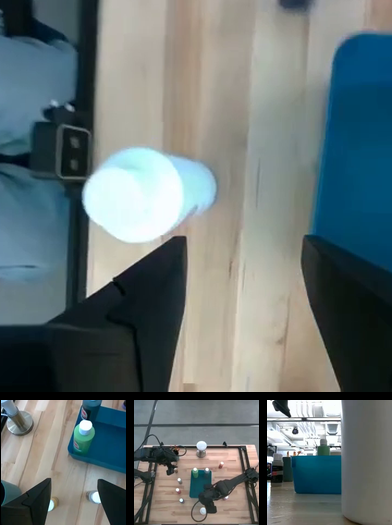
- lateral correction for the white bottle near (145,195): left
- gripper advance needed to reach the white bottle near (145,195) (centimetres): 5.5
